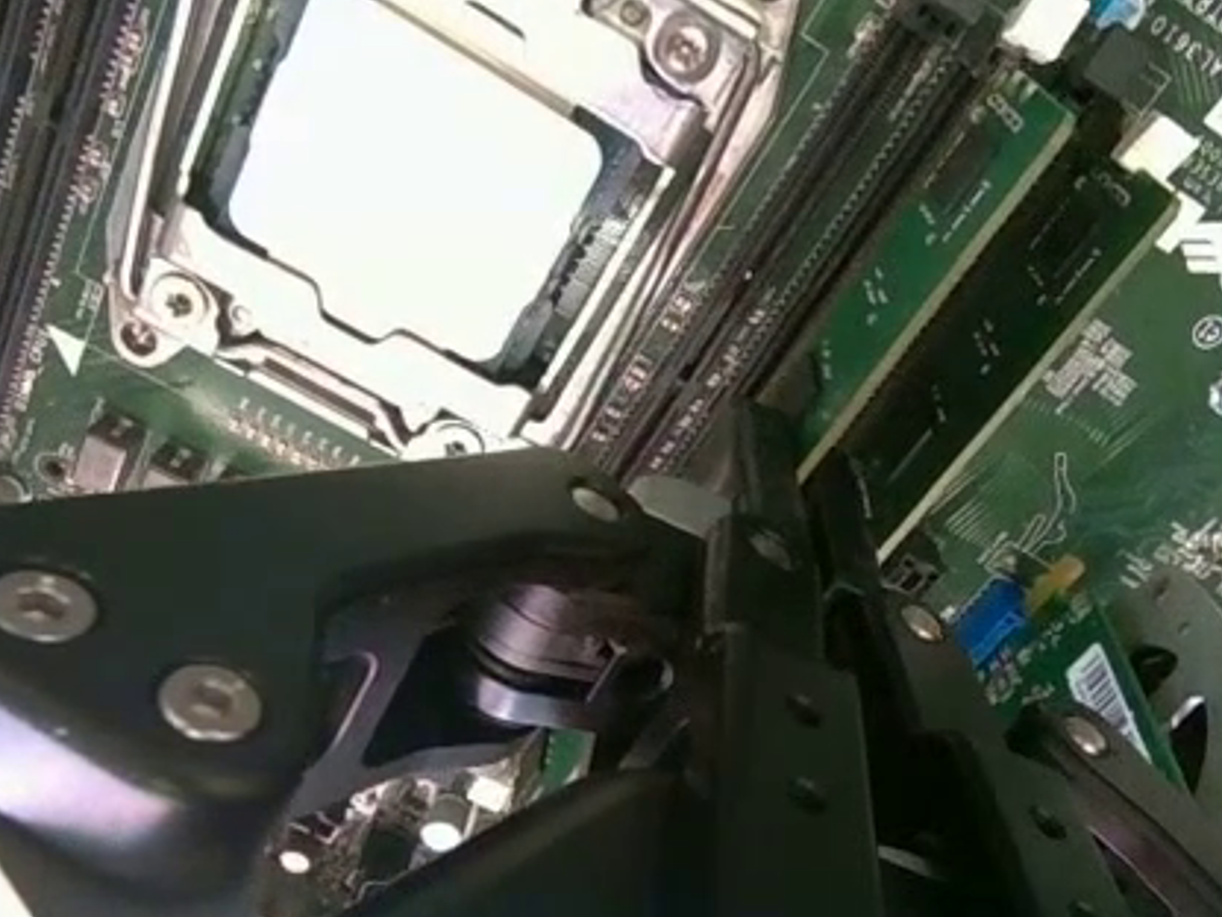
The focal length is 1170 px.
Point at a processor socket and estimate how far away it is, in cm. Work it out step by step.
Location: (450, 127)
Edges: (164, 64), (706, 230)
Span in pixels = √((706 − 164)² + (230 − 64)²) = 567 px
Physical span ≈ 7.7 cm
Depth = focal length × physical span ÷ span in pixels = 1170 × 7.7 ÷ 567 = 15.9 cm
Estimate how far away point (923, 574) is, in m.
0.192
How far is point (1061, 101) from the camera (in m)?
0.144
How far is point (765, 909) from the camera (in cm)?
7.3
